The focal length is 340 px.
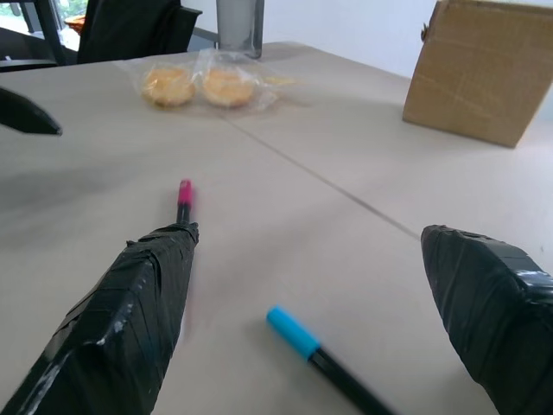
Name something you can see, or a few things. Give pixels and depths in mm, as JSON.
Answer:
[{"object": "blue pen", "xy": [324, 355], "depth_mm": 167}]

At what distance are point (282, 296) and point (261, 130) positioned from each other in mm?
239

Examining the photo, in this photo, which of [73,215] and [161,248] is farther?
[73,215]

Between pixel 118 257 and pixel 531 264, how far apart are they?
8.5 cm

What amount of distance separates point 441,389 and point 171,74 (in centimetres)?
40.8

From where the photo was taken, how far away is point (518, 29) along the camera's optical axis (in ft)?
1.114

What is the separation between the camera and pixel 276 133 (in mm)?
387

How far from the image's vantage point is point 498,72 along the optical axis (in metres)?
0.365

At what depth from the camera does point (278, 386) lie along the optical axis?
15.5 cm

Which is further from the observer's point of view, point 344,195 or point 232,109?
point 232,109

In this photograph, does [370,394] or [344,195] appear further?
[344,195]

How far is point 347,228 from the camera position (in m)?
0.251

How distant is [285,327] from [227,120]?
29.6 cm

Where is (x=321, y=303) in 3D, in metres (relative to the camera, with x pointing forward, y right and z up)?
(0.193, 0.028, -0.054)

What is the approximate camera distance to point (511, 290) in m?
0.063

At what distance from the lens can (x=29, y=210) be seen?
248mm

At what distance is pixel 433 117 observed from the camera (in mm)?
419

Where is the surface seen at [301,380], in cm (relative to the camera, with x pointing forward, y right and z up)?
(15.8, 1.4, -8.1)
